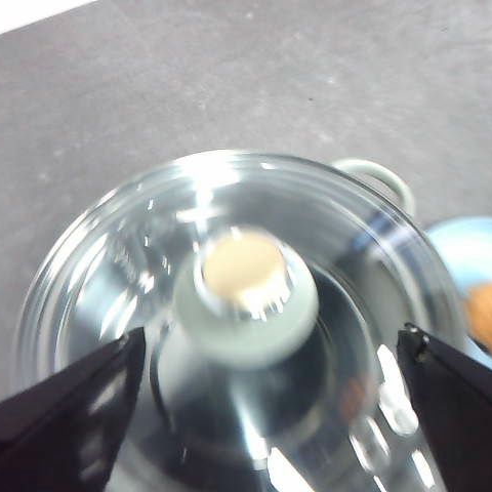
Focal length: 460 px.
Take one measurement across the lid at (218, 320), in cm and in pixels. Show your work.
True span ~ 24.8 cm
Endpoints: (22, 319), (461, 322)
Span in the image = sqrt((461 - 22)**2 + (322 - 319)**2) = 439 px
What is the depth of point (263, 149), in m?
0.506
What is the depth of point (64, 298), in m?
0.263
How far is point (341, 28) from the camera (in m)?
0.614
